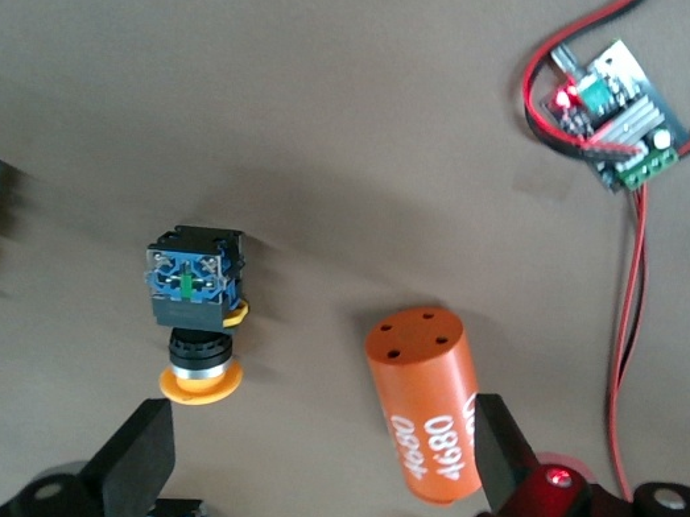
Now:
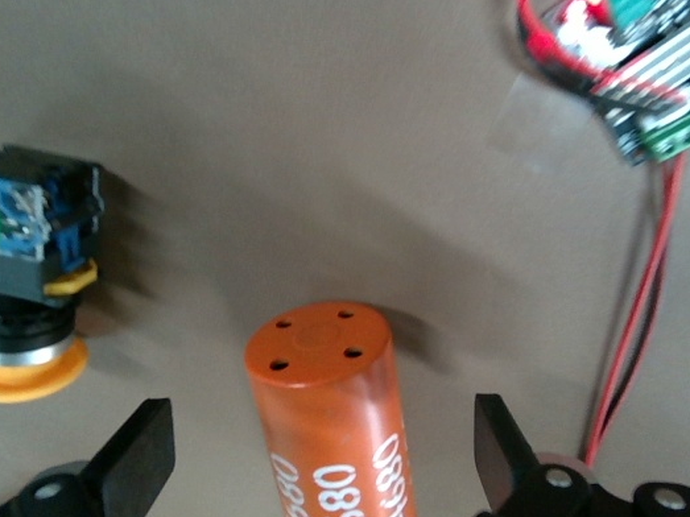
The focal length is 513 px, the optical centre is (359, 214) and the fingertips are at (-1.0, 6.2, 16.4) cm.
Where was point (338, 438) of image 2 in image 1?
[438, 399]
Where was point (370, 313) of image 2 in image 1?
[445, 312]
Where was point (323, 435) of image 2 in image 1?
[429, 398]
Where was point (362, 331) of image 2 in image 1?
[443, 325]
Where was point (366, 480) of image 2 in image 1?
[459, 426]
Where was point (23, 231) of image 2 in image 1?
[207, 285]
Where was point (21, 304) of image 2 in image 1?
[209, 335]
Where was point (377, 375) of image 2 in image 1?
[459, 353]
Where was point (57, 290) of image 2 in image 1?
[229, 323]
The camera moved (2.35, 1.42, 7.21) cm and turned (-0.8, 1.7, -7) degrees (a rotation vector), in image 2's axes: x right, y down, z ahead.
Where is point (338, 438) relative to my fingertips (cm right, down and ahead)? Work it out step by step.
Match in image 1: (438, 399)
Lens distortion: small
With the camera's turn undone = (438, 399) rotated by (0.8, -1.7, 7) degrees = (400, 398)
Parallax in x = 400 - 338 = 62 px
Pixels from centre = 400 - 359 = 41 px
Depth = (focal length × move right - pixels from centre × move ahead) / parallax = (513 × 2.35 - 41 × 7.21) / 62 = (1205.55 - 295.61) / 62 = 909.94 / 62 = 14.7 cm
Right of the camera = (x - centre x) × depth / focal length = (338 - 359) × 14.7 / 513 = -0.6 cm
Down from the camera = (y - centre y) × depth / focal length = (438 - 214) × 14.7 / 513 = 6.4 cm
From the fingertips = (right, down, depth) - fingertips = (-0.6, 6.4, 14.7) - (-1.0, 6.2, 16.4) = (0.4, 0.2, -1.7) cm
Between the fingers? yes
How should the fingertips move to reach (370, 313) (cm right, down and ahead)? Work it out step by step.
Match in image 1: (445, 312)
Lens distortion: small
With the camera's turn undone = (445, 312) rotated by (0.8, -1.7, 7) degrees = (417, 313)
Parallax in x = 417 - 370 = 47 px
Pixels from centre = 417 - 359 = 58 px
Depth = (focal length × move right - pixels from centre × move ahead) / parallax = (513 × 2.35 - 58 × 7.21) / 47 = (1205.55 - 418.18) / 47 = 787.37 / 47 = 16.8 cm
Right of the camera = (x - centre x) × depth / focal length = (370 - 359) × 16.8 / 513 = 0.4 cm
Down from the camera = (y - centre y) × depth / focal length = (313 - 214) × 16.8 / 513 = 3.2 cm
From the fingertips = (right, down, depth) - fingertips = (0.4, 3.2, 16.8) - (-1.0, 6.2, 16.4) = (1.4, -3.0, 0.4) cm
Between the fingers? no
